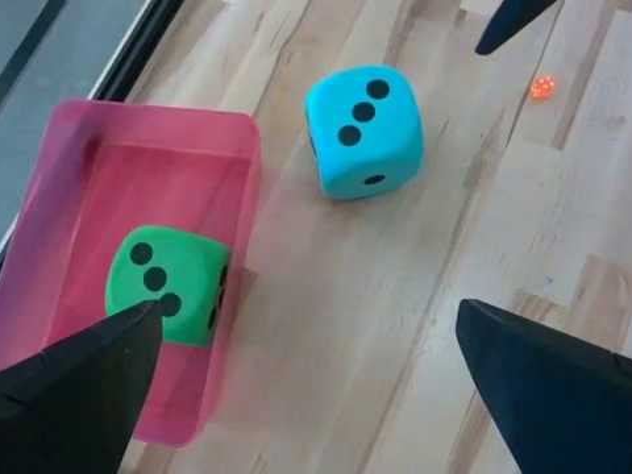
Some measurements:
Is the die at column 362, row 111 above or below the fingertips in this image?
above
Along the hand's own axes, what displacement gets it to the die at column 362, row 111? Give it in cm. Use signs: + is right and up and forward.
+5.5, +3.8, +23.3
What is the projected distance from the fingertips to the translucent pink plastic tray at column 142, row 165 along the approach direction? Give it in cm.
32.0
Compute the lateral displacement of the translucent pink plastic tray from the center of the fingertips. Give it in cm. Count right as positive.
-13.9
